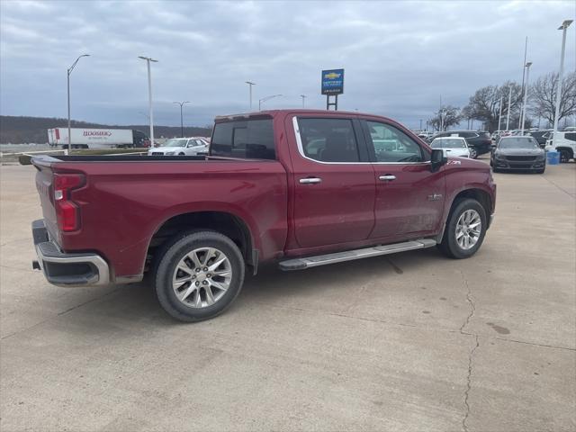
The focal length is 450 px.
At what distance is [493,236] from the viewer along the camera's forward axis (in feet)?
24.6

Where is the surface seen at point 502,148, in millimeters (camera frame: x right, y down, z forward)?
(9491, -2965, 20031)

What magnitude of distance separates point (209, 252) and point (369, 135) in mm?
2279

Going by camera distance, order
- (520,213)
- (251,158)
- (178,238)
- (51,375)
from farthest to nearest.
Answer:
(520,213) > (251,158) > (178,238) > (51,375)

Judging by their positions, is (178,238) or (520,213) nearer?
(178,238)

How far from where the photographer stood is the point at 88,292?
488cm

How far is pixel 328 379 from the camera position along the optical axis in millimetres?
3139

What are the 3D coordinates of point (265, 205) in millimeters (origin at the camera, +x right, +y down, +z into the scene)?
(-213, -96, 4211)

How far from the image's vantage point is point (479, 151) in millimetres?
30312

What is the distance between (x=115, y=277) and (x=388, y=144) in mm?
3291

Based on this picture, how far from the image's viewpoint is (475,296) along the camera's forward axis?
15.4 feet

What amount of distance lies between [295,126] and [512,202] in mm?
8853

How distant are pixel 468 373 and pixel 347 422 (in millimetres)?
1082

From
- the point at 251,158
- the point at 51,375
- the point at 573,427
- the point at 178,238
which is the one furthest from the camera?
the point at 251,158

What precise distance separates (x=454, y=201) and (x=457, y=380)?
10.8ft

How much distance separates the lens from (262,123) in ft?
15.5

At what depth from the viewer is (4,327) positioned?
402 cm

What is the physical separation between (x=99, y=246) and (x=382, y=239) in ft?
10.1

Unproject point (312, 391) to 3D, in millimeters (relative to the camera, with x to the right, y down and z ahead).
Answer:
(164, 1159, 3000)

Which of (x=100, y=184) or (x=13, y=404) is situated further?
(x=100, y=184)

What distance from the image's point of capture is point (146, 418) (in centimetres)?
272

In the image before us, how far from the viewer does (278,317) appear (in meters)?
4.21

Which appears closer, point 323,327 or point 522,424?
point 522,424
